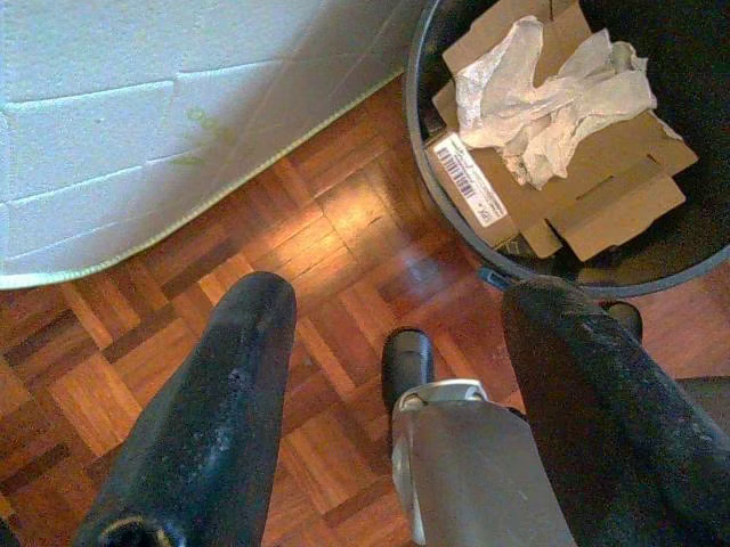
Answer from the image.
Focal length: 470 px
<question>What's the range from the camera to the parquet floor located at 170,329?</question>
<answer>Around 63.7cm.</answer>
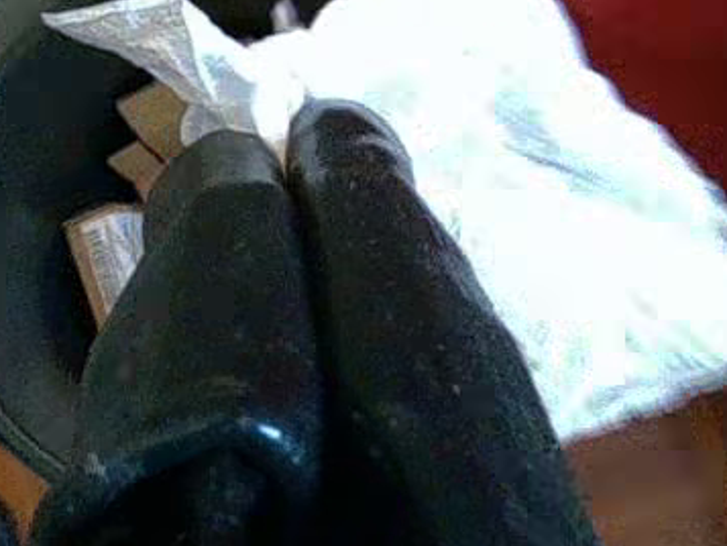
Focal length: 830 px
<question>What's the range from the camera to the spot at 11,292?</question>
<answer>Around 42.6cm.</answer>
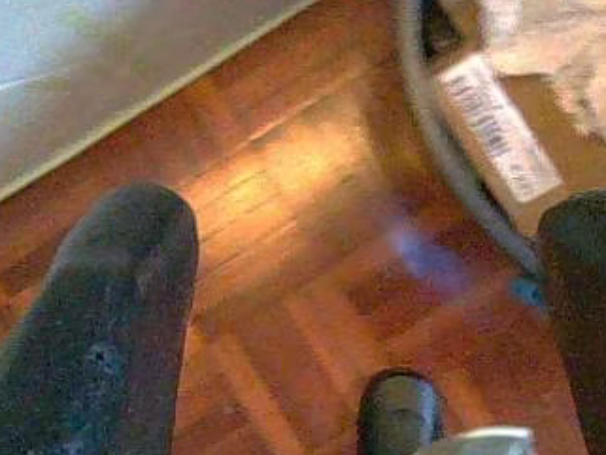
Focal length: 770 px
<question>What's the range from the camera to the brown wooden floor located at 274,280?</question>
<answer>Around 64.6cm.</answer>
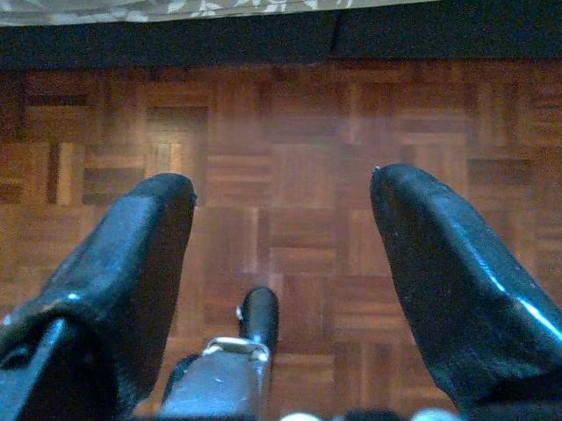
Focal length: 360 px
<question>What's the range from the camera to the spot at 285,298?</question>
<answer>Around 69.0cm.</answer>
